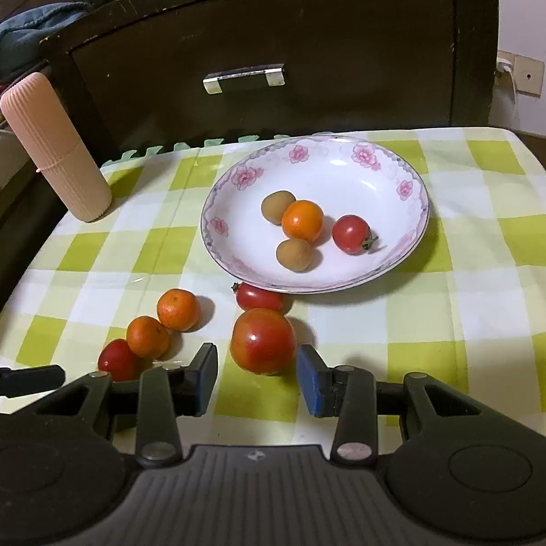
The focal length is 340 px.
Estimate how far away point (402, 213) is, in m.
0.248
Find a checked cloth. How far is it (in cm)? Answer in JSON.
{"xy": [477, 304], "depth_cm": 20.4}
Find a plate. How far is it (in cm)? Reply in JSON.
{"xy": [410, 250], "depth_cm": 20.2}
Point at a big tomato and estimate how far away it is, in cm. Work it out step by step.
Location: (263, 341)
Opposite edges: (255, 373), (273, 310)
Span in pixels = sqrt((273 - 255)^2 + (373 - 310)^2) = 66 px
True span ≈ 4.2 cm
Distance = focal length * true span / span in pixels = 340 * 4.2 / 66 = 21.6 cm
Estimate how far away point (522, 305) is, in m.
0.189
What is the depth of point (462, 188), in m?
0.263
